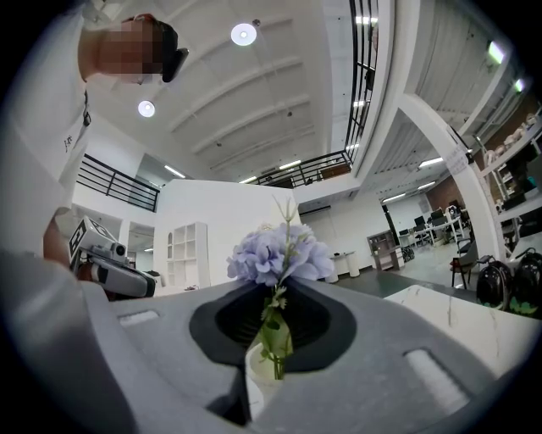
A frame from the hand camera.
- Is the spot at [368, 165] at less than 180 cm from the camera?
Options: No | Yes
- No
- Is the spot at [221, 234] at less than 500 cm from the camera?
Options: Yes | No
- Yes
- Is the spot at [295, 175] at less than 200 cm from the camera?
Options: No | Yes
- No
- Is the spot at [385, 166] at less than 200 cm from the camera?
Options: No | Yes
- No
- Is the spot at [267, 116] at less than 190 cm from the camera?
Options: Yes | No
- No
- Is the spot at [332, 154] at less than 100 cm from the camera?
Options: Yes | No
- No
